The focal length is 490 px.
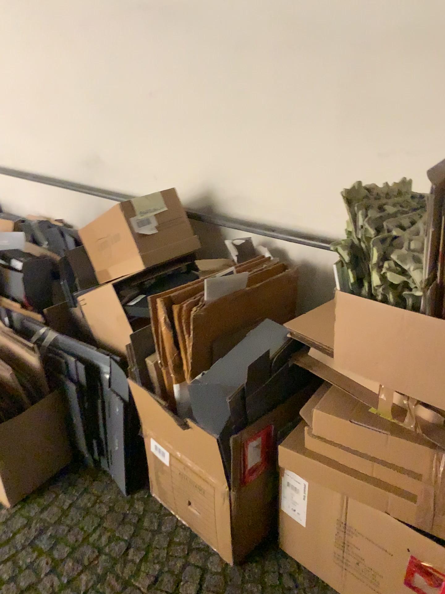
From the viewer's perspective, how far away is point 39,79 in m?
2.46

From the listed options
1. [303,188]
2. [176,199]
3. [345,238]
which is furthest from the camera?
[176,199]

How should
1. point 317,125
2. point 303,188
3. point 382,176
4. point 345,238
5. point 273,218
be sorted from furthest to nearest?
point 273,218, point 303,188, point 317,125, point 382,176, point 345,238

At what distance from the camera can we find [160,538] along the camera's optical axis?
160 cm

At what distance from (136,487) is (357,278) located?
119cm

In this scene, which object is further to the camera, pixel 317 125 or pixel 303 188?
pixel 303 188

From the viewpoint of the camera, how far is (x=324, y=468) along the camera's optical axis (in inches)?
46.7

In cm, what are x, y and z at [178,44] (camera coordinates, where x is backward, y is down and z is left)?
(-180, -91, 16)

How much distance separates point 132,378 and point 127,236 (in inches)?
19.8

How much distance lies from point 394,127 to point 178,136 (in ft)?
2.89

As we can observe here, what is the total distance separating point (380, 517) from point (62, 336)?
1290 mm

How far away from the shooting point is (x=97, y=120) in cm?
226

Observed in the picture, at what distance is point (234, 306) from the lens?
1.45 metres

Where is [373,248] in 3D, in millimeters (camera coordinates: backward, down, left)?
(-1019, -88, -315)

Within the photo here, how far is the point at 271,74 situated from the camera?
159 centimetres

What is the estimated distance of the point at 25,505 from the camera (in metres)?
1.73

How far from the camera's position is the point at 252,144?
5.65ft

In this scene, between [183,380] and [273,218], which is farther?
[273,218]

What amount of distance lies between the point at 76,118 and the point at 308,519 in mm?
2001

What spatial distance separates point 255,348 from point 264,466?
0.36 metres

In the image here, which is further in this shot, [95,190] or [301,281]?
[95,190]

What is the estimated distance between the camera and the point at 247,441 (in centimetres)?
134

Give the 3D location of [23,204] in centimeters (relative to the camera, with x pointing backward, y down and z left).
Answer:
(-294, -52, 119)
